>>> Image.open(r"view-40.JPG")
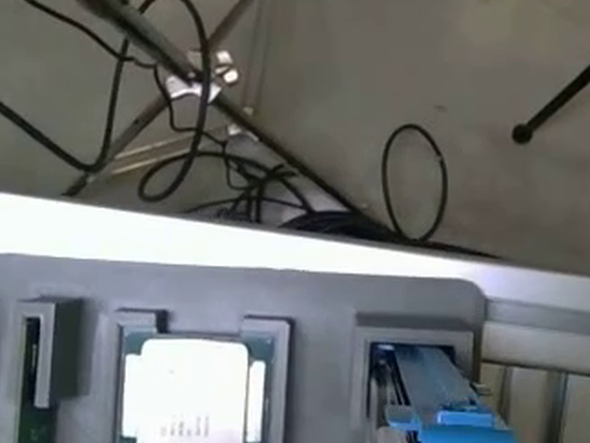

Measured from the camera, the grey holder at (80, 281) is 275 millimeters away.
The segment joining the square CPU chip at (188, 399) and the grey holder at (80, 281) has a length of 60 millimeters.
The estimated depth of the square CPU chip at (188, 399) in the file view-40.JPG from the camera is 257 millimeters.
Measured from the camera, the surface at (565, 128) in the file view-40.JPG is 1080 millimeters away.
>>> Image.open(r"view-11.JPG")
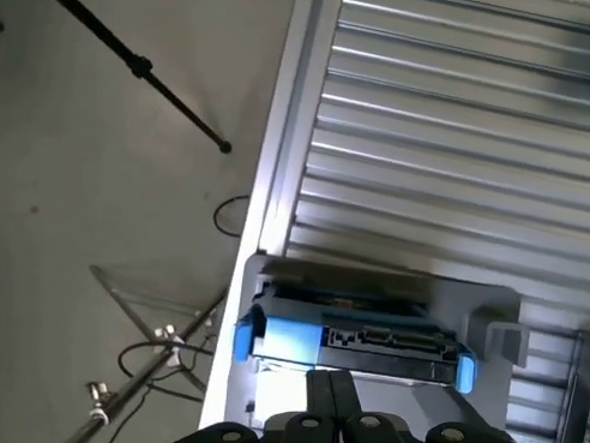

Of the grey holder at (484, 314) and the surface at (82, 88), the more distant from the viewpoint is the surface at (82, 88).
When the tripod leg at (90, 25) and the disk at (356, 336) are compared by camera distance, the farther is the tripod leg.
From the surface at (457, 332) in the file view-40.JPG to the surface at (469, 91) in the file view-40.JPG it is 933 millimeters.
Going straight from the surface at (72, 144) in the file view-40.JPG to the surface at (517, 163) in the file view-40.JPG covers 689 millimeters.
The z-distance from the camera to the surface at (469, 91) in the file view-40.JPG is 1096 millimeters.
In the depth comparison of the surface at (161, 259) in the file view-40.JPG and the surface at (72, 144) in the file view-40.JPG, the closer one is the surface at (161, 259) in the file view-40.JPG.
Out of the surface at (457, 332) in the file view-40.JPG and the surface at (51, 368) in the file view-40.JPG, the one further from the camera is the surface at (51, 368) in the file view-40.JPG.
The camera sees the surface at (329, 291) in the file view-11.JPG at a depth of 347 millimeters.
